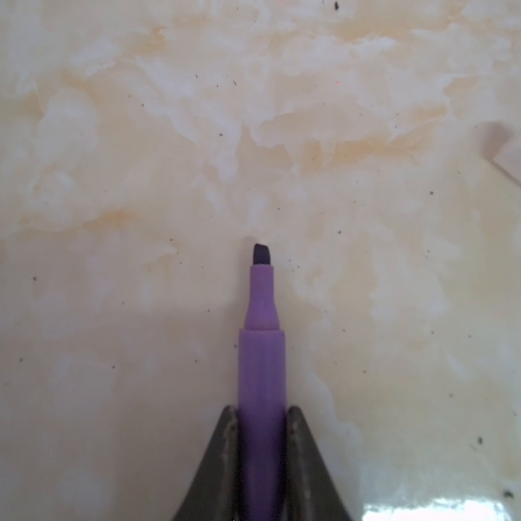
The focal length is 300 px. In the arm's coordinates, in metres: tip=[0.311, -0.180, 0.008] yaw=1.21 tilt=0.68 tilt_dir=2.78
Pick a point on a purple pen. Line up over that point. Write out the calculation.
Purple pen: at (266, 377)
Going straight down, the gripper lands at: (257, 426)
Offset right in the image ≈ 0.003 m
Offset up in the image ≈ 0.016 m
Image right, in the arm's axes = (cos(yaw), sin(yaw)) = (cos(1.21), sin(1.21)) = (0.353, 0.936)
Image up, in the arm's axes = (-sin(yaw), cos(yaw)) = (-0.936, 0.353)
Move = offset right × image right + offset up × image up = 0.003 × (0.353, 0.936) + 0.016 × (-0.936, 0.353) = (-0.014, 0.008) m
Goal = tip + move = (0.311, -0.180) + (-0.014, 0.008) = (0.297, -0.172) m
Distance to move = √((-0.014)² + 0.008²) = 0.016 m
Lined up to begin with (within 0.02 m)? 0.016 < 0.02, so yes
